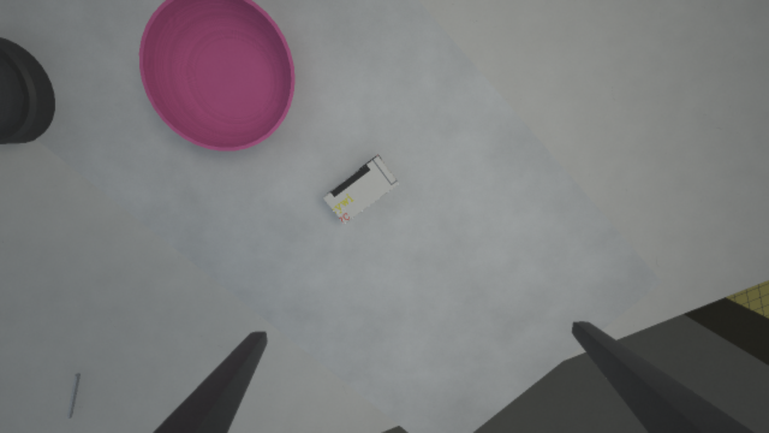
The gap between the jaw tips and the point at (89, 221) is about 0.373 m.
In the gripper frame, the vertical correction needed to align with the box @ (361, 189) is 0.008 m up.
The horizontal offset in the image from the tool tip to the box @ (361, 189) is 0.032 m left.
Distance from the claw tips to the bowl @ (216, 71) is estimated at 0.291 m.
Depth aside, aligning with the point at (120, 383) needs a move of 0.306 m left and 0.214 m down.
